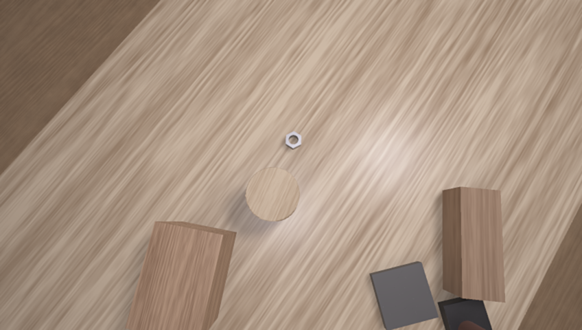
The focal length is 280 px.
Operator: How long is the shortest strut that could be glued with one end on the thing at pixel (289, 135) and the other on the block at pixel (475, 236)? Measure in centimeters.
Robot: 16
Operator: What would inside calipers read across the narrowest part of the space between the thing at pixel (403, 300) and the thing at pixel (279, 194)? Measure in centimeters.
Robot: 10
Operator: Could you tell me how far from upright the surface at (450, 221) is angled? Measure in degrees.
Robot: 0
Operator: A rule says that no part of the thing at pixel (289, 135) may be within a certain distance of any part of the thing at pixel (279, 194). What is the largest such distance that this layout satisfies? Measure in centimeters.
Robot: 3
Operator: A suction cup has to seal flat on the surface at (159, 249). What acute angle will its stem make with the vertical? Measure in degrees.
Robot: 0
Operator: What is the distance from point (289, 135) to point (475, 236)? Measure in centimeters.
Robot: 20
